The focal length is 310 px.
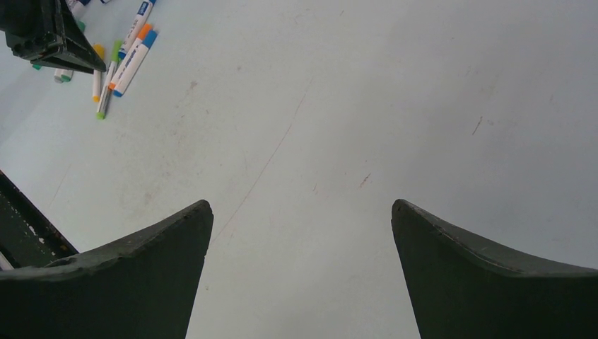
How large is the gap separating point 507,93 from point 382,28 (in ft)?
0.57

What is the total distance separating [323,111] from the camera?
38.2 centimetres

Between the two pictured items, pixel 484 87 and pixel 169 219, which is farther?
pixel 484 87

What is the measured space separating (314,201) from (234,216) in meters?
0.10

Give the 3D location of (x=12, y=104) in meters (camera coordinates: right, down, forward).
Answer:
(-0.480, -0.109, 0.510)

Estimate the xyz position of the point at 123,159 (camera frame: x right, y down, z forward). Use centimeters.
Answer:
(-24.4, -1.4, 42.2)

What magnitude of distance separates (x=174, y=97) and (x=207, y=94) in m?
0.05

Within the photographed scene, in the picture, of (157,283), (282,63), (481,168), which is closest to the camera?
(157,283)

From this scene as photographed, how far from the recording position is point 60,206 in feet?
1.38

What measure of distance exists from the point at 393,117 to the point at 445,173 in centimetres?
8.7

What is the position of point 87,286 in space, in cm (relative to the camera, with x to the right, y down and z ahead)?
(-4.6, 2.5, 6.5)

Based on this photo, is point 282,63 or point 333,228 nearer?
point 333,228

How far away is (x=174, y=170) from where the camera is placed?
15.70 inches

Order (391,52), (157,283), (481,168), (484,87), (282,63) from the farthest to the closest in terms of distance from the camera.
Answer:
(282,63) > (391,52) > (484,87) > (481,168) > (157,283)

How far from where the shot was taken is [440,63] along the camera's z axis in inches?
14.59

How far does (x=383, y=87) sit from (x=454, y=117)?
0.09 meters

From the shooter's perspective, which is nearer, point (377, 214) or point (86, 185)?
point (377, 214)

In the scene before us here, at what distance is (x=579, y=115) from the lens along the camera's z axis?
316 millimetres

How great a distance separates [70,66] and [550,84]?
63.9 centimetres

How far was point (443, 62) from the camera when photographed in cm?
37.0

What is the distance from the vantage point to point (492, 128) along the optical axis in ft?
1.09

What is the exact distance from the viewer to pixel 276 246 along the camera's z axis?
0.34 m

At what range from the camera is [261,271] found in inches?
13.06
